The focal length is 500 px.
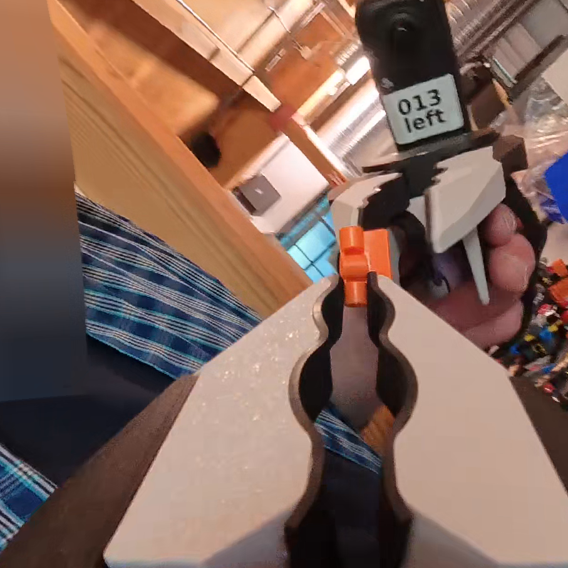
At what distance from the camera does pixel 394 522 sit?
0.223 ft

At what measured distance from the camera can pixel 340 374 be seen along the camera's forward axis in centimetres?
39.5

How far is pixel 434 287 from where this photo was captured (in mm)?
256

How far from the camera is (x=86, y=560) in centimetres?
6.5

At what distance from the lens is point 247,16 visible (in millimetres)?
4757

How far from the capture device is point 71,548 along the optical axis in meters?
0.07
